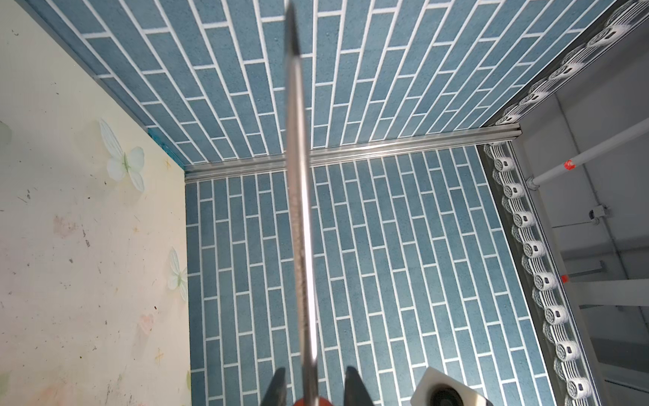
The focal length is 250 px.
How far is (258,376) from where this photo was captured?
0.56 meters

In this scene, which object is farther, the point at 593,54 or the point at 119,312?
the point at 593,54

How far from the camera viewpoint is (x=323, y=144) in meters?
0.70

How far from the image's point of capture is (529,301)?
2.113ft

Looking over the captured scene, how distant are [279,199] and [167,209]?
0.897 feet

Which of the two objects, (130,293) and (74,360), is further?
(130,293)

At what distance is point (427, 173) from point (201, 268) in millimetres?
662

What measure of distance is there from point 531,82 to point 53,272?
0.89 metres

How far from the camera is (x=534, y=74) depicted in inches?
23.05

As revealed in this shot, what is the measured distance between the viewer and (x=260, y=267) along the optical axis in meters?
0.64

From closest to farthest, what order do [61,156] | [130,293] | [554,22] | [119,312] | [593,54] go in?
1. [61,156]
2. [119,312]
3. [130,293]
4. [554,22]
5. [593,54]

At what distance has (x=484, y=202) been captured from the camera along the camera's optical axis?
2.364 feet

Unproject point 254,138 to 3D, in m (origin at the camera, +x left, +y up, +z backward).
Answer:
(0.173, 0.141, -0.627)

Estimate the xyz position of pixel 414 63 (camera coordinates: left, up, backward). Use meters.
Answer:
(-0.163, 0.234, -0.498)

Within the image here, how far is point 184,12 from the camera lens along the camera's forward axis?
1.160ft

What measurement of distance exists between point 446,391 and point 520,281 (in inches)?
26.93

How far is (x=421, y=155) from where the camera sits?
755mm

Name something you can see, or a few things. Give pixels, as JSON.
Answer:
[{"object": "metal shaft", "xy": [302, 219]}]
